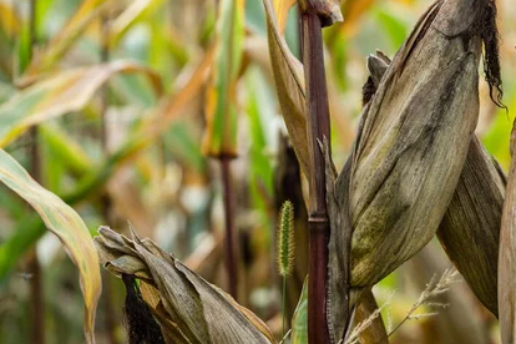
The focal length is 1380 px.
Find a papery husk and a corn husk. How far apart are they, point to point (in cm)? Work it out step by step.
Papery husk: at (466, 210), depth ≈ 100.0 cm
Corn husk: at (418, 133), depth ≈ 95.1 cm
Offset across the image ≈ 6.6 cm
Depth offset = 100.0 - 95.1 = 4.9 cm
Straight-line distance = √(offset across the image² + depth offset²) = √(6.6² + 4.9²) = 8.2 cm
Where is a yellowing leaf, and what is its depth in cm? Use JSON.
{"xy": [277, 41], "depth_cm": 100.5}
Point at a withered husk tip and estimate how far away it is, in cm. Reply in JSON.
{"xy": [490, 38], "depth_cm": 97.0}
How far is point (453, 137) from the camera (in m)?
0.957
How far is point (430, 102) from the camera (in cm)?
95.3
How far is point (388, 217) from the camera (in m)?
0.951
